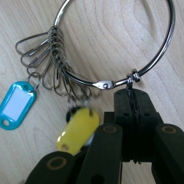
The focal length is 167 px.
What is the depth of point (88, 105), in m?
0.142
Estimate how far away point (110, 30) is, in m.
0.132
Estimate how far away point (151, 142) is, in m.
0.079
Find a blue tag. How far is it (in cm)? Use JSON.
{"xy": [16, 106], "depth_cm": 13.9}
